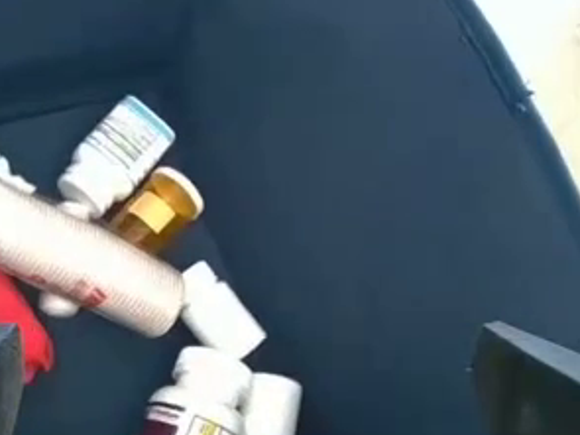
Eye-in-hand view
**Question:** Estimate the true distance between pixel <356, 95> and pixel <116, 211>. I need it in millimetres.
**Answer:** 189

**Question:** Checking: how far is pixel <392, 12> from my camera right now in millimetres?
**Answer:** 337

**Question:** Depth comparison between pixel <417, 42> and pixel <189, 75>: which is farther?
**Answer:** pixel <189, 75>

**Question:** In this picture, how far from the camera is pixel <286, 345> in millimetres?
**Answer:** 451

